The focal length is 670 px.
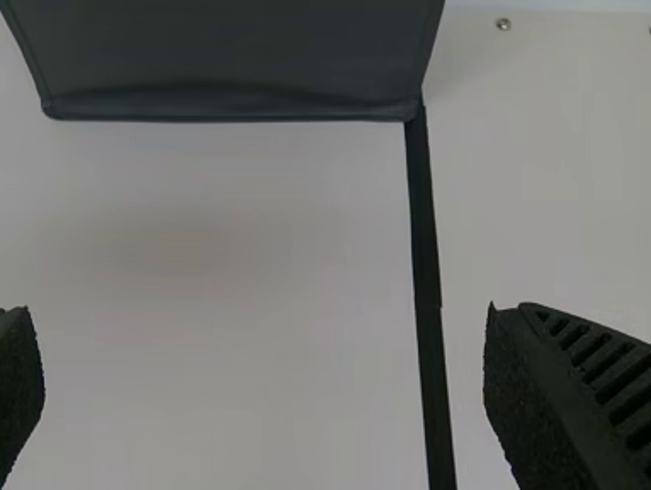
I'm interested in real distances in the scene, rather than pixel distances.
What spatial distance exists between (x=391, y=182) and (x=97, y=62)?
0.23 metres

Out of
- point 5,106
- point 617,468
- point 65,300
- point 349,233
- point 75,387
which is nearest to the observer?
point 617,468

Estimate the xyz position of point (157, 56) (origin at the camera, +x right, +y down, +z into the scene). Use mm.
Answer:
(-118, -131, 470)

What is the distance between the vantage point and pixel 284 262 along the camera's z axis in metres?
0.48

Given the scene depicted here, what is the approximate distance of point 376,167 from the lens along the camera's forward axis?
524 mm

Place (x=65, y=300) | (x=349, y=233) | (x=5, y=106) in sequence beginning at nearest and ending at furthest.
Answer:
(x=65, y=300) → (x=349, y=233) → (x=5, y=106)

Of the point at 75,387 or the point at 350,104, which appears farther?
the point at 350,104

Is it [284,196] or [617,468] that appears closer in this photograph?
[617,468]

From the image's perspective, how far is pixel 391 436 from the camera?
0.43 meters

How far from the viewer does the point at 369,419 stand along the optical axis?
431 millimetres

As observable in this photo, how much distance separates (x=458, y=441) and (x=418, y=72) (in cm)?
26.7

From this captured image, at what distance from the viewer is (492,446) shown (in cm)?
42.7

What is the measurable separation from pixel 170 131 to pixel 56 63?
9.5cm

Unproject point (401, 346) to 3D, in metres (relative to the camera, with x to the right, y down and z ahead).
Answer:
(0.052, 0.070, 0.456)

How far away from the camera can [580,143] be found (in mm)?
549

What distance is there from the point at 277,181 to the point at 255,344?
0.433ft

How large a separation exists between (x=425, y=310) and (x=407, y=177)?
111 mm

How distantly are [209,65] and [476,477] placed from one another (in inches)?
13.11

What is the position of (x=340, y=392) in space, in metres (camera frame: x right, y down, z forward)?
(0.010, 0.097, 0.438)

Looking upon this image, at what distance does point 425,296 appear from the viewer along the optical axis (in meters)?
0.47

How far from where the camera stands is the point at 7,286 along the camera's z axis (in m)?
0.46

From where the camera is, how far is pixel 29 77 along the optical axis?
1.790 feet
